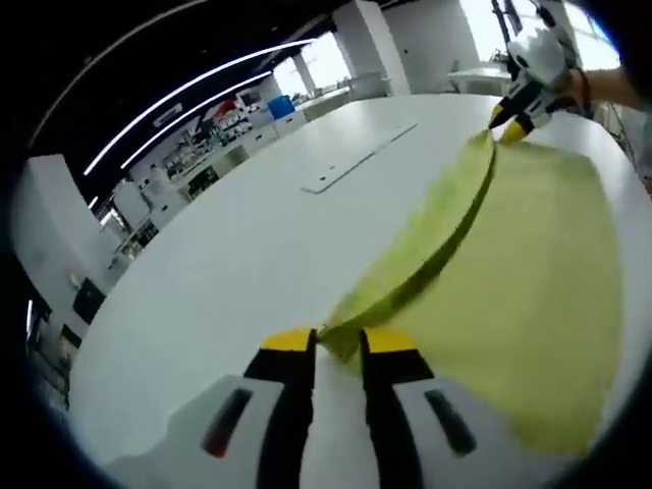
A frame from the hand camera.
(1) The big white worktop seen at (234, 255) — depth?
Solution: 271 millimeters
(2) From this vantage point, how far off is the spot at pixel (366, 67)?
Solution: 3394 millimeters
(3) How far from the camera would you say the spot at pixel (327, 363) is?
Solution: 128 millimeters
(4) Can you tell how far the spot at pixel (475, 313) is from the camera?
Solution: 110 millimeters
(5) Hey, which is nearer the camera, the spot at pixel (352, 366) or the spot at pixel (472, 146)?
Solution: the spot at pixel (352, 366)
